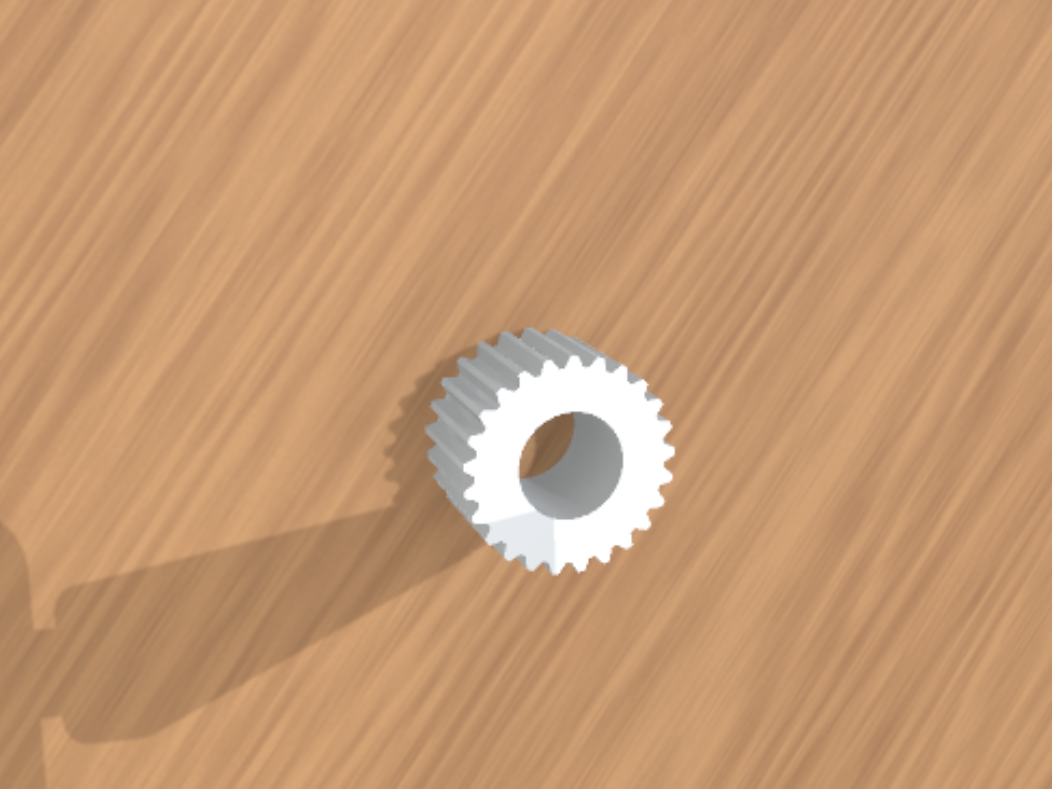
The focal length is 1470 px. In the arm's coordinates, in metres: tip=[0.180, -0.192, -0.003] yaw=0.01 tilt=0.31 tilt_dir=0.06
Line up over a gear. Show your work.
Gear: pixel (585, 477)
Where the gripper would land: (319, 441)
Offset right in the image ≈ 0.032 m
Offset up in the image ≈ -0.005 m
Image right, in the arm's axes = (cos(yaw), sin(yaw)) = (cos(0.01), sin(0.01)) = (1.000, 0.010)
Image up, in the arm's axes = (-sin(yaw), cos(yaw)) = (-0.010, 1.000)
Move = offset right × image right + offset up × image up = 0.032 × (1.000, 0.010) + (-0.005) × (-0.010, 1.000) = (0.032, -0.005) m
New position = tip + move = (0.180, -0.192) + (0.032, -0.005) = (0.212, -0.197) m
Distance to move = √(0.032² + (-0.005)²) = 0.032 m
Lined up before the move (within 0.02 m)? 0.032 ≥ 0.02, so no
